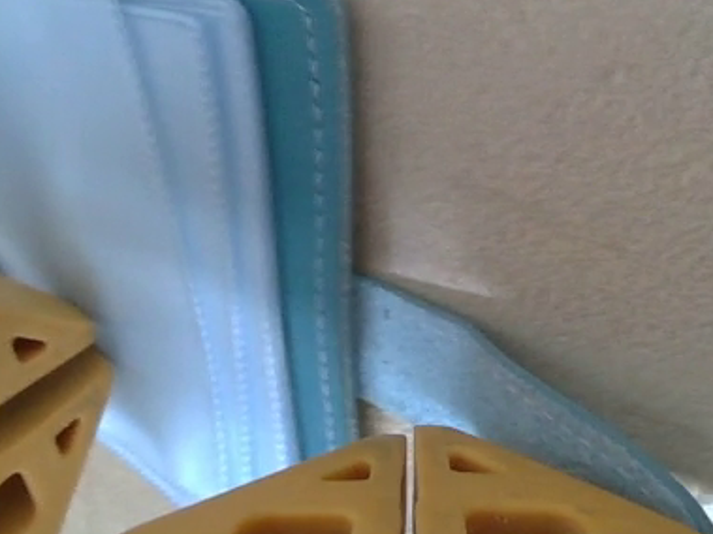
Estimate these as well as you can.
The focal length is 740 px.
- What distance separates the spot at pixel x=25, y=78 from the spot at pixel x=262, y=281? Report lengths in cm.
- 5.3 cm.
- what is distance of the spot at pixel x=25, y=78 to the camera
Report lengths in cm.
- 12.3 cm.
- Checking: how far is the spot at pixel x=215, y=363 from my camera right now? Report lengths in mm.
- 129 mm.
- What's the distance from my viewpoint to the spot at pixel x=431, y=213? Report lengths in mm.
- 95 mm.
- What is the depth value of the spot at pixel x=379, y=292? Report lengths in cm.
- 10.4 cm.
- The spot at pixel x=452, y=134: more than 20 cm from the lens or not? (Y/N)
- N.
